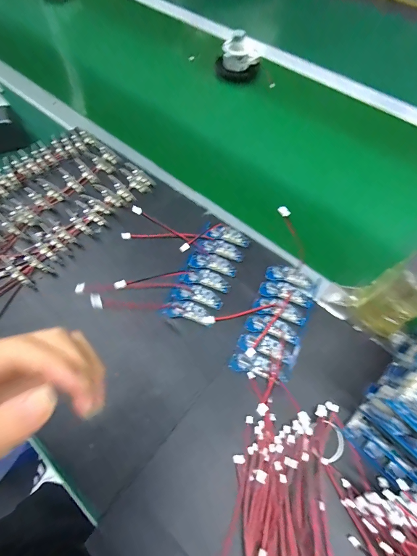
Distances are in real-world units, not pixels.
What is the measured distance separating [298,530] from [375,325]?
22.4cm

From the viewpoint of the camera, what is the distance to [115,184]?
462mm

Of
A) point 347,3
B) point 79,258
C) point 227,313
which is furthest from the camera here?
point 347,3

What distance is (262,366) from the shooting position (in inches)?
13.68

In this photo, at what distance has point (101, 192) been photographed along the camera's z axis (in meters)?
0.454

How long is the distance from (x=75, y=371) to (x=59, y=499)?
0.413 m

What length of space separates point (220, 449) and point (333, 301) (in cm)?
22.9

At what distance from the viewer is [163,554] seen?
0.916 feet

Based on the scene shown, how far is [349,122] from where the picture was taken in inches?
28.43

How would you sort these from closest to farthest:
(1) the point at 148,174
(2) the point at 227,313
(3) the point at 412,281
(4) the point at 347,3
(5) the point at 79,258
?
1. (3) the point at 412,281
2. (2) the point at 227,313
3. (5) the point at 79,258
4. (1) the point at 148,174
5. (4) the point at 347,3

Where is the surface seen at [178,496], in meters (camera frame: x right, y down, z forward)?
(-0.032, 0.227, 0.303)

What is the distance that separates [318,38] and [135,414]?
1449 mm

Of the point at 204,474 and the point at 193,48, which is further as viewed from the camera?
the point at 193,48

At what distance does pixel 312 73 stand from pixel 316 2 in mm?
674

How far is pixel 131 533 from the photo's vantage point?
0.287 metres

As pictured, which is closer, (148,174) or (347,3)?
(148,174)

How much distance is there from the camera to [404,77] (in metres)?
1.239

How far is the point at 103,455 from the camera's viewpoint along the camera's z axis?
1.037 ft

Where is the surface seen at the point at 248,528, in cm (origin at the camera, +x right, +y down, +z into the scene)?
(3.9, 24.3, 28.3)

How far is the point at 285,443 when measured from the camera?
1.022 feet

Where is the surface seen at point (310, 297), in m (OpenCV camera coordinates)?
(0.137, 0.027, 0.393)

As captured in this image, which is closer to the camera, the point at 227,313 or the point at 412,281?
the point at 412,281

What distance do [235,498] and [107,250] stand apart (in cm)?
34.7
